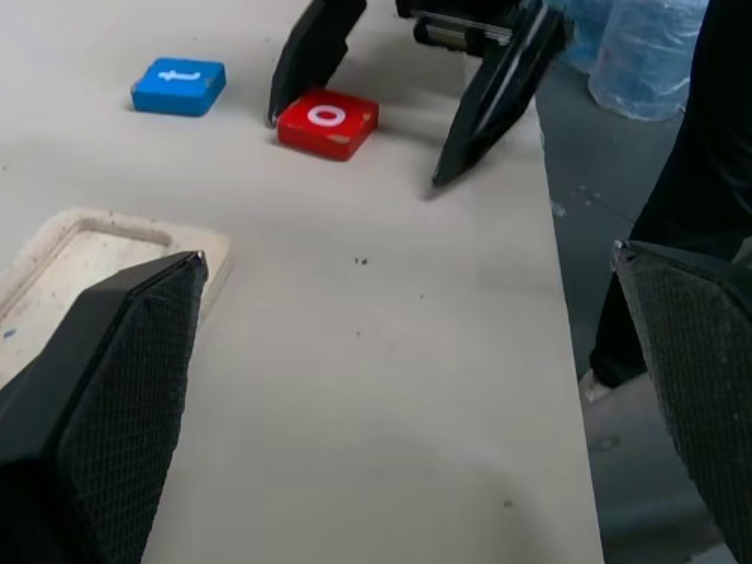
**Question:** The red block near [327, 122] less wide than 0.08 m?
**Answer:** Yep

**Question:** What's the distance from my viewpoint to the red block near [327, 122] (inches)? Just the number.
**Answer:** 9.1

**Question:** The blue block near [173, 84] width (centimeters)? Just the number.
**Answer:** 3.4

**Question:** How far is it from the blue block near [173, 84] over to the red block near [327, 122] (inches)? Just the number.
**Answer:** 2.7

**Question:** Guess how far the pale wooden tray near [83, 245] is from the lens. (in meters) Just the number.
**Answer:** 0.185

